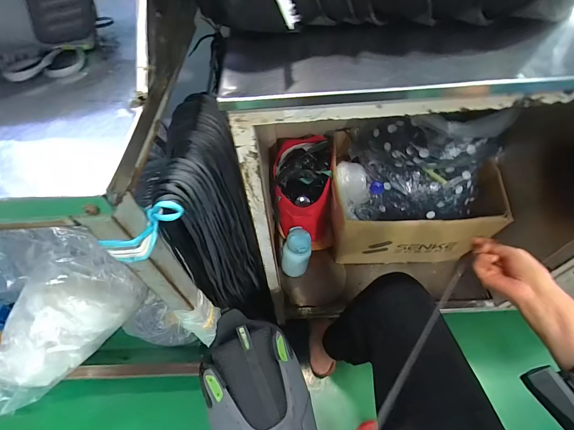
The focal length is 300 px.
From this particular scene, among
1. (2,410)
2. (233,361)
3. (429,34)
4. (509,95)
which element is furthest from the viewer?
(2,410)

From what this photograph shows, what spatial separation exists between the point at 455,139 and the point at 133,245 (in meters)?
0.611

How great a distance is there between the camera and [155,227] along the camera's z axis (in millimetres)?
273

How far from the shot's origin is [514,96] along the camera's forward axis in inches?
11.25

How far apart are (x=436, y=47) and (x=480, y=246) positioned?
1.007 feet

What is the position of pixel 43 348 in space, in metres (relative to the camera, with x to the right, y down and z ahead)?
(-0.580, 0.318, 0.712)

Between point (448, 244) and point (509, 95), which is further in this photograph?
point (448, 244)

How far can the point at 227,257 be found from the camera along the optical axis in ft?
1.597

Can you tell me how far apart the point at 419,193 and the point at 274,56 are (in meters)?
0.523

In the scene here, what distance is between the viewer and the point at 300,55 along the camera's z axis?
1.097 feet

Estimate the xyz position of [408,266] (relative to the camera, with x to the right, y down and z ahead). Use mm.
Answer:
(396, 169, 971)

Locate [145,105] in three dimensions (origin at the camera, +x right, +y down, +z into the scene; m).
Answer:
(-0.123, -0.095, 0.259)

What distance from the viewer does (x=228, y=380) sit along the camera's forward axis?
1.339 feet

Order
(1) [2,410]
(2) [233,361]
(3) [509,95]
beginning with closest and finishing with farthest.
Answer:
1. (3) [509,95]
2. (2) [233,361]
3. (1) [2,410]

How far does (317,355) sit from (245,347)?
0.464 m

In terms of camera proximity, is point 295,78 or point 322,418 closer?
point 295,78

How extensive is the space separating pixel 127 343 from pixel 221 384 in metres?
0.682

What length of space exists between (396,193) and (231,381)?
558 millimetres

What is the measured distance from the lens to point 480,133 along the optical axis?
58.1 cm

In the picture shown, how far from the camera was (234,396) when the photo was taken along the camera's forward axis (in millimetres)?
398

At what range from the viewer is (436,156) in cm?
62.4

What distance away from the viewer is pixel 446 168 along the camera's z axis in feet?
2.293
